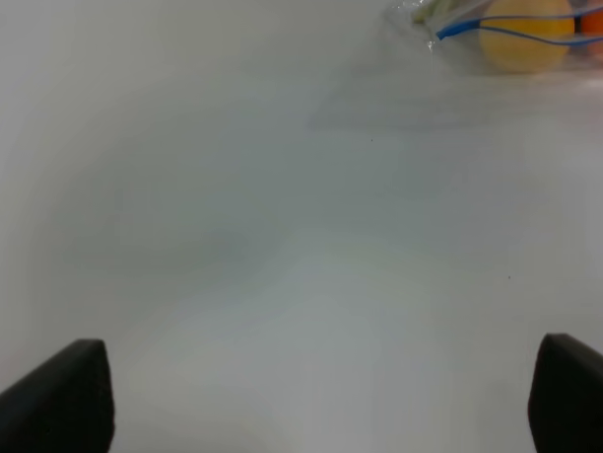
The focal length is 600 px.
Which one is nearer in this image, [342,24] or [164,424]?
[164,424]

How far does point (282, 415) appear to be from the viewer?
0.359 meters

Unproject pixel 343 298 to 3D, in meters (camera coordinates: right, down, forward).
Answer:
(0.028, 0.049, 0.407)

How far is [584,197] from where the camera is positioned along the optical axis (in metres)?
0.450

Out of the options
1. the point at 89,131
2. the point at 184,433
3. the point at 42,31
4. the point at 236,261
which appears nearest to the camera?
the point at 184,433

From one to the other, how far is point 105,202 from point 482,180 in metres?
0.296

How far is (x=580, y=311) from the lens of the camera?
39.1 cm

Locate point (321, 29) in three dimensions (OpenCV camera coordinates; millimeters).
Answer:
(20, -199, 607)

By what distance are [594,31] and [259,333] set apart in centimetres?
37.1

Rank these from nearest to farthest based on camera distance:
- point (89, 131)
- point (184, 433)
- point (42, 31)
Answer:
1. point (184, 433)
2. point (89, 131)
3. point (42, 31)

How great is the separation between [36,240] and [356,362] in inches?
10.17

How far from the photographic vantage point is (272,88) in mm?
554

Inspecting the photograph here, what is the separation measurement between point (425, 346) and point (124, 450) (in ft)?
0.627

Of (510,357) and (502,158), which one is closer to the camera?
(510,357)

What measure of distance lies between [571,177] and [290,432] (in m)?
0.288

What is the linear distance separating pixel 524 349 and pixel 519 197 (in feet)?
0.419

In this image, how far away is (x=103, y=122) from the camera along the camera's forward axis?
539 mm

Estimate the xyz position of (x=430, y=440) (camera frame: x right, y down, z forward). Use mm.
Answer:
(73, 122, 344)

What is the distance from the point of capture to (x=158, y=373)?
1.251 ft

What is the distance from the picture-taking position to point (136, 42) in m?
0.614

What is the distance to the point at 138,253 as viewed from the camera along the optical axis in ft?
1.454

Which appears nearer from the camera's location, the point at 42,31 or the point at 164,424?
the point at 164,424

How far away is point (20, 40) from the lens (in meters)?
0.629
